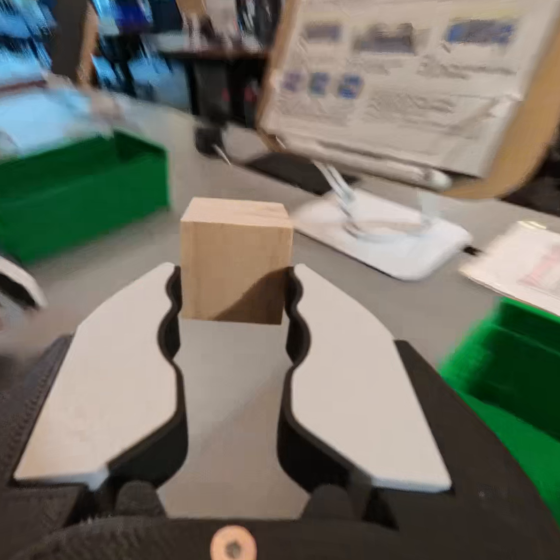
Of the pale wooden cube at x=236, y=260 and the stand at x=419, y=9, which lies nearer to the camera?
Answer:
pale wooden cube
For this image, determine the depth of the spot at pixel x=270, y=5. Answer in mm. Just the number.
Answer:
2105
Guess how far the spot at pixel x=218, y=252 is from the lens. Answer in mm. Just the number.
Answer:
128
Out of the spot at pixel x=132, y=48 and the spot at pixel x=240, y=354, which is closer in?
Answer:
spot at pixel x=240, y=354
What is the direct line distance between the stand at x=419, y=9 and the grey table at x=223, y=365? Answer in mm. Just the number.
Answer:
412
